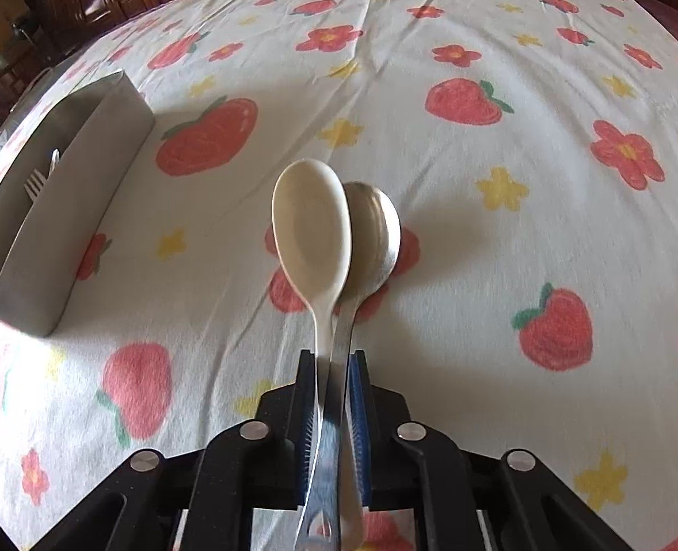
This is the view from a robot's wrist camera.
### Please report the distance between the lens and the cream plastic spoon at (312,233).
141 mm

### What's the range from the camera to the metal spoon at (376,233)?
142 mm

### Using depth, how far is the metal spoon at (376,233) from the cream plastic spoon at (312,233)?
26 mm

### Q: distance between pixel (151,69) and the metal tray at (46,233)?
270 mm

